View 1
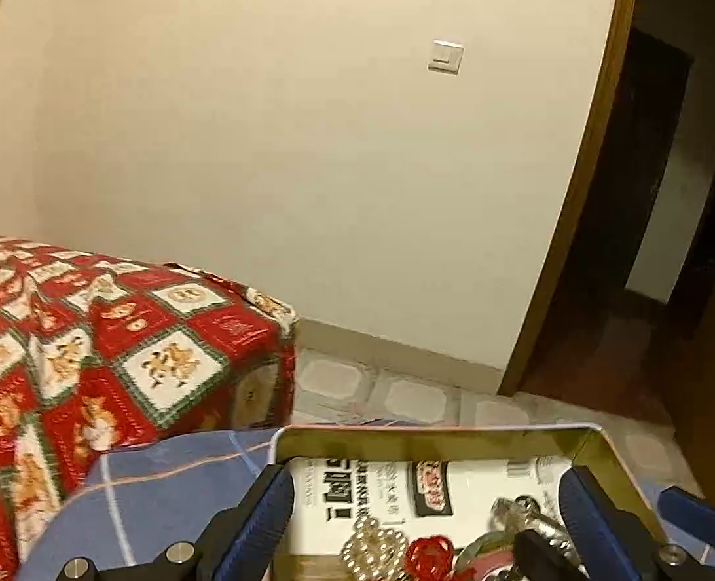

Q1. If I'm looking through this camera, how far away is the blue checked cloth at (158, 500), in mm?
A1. The depth of the blue checked cloth at (158, 500) is 181 mm.

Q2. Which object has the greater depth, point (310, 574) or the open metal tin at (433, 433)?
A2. Between the open metal tin at (433, 433) and point (310, 574), the one that lies farther from the camera is the open metal tin at (433, 433).

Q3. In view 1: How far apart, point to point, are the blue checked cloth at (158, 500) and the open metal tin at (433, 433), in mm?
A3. Measured point to point, the blue checked cloth at (158, 500) and the open metal tin at (433, 433) are 159 mm apart.

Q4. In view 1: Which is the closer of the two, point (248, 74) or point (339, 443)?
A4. From the camera's viewpoint, the closer of point (248, 74) and point (339, 443) is point (339, 443).

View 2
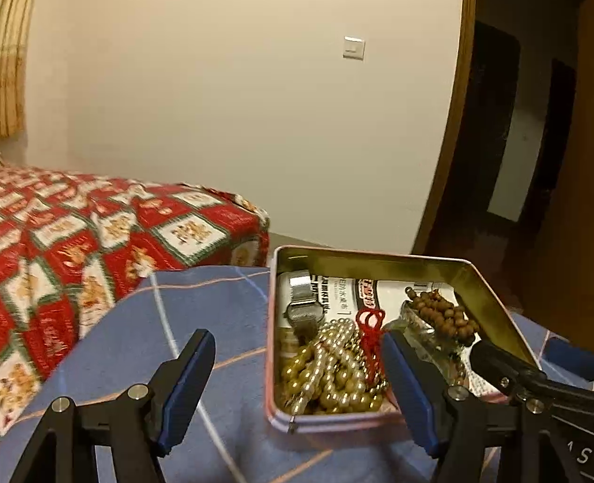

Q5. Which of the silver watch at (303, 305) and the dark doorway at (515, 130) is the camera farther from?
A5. Measured from the camera, the farther of the silver watch at (303, 305) and the dark doorway at (515, 130) is the dark doorway.

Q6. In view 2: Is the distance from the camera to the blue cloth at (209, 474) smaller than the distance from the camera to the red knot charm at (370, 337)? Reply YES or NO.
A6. YES.

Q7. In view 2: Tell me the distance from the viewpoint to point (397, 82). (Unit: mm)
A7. From the lens, point (397, 82) is about 1022 mm away.

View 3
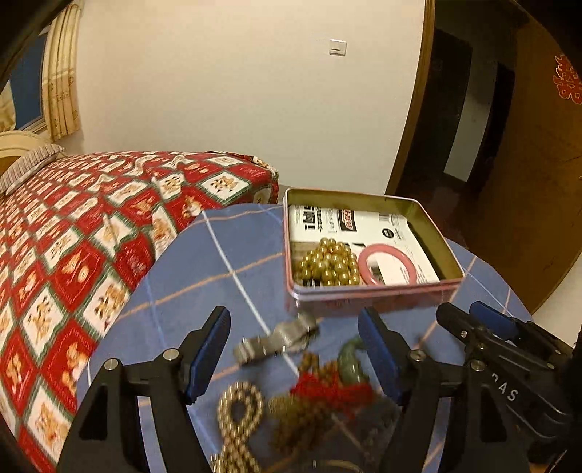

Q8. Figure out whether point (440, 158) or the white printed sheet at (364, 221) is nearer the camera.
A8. Between the white printed sheet at (364, 221) and point (440, 158), the lens is nearest to the white printed sheet at (364, 221).

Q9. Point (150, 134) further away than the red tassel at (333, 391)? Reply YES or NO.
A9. YES.

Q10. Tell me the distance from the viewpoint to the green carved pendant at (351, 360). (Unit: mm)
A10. The picture puts the green carved pendant at (351, 360) at a depth of 147 mm.

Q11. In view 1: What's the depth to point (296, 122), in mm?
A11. From the look of it, point (296, 122) is 1189 mm from the camera.

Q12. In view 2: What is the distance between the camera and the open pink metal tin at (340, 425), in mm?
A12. The z-distance from the camera to the open pink metal tin at (340, 425) is 118 mm.

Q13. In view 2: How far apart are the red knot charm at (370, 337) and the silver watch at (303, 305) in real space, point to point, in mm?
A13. Between the red knot charm at (370, 337) and the silver watch at (303, 305), the distance is 51 mm.

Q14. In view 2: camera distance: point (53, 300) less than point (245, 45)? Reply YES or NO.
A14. YES.

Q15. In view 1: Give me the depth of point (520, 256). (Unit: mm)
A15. Along the camera's viewing axis, point (520, 256) is 1160 mm out.

